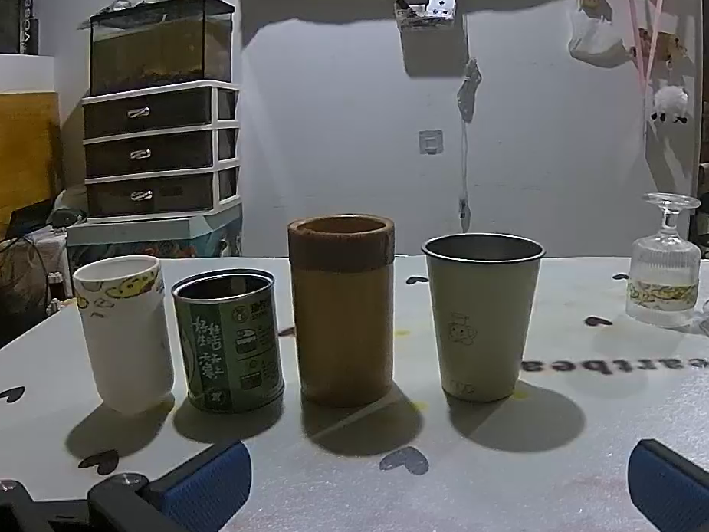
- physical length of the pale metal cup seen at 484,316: 12.0 centimetres.
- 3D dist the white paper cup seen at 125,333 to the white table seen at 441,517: 22.8 centimetres.
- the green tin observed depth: 35.0 centimetres.
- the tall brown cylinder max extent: 13.6 centimetres.
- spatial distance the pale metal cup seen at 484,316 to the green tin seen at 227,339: 16.6 centimetres.
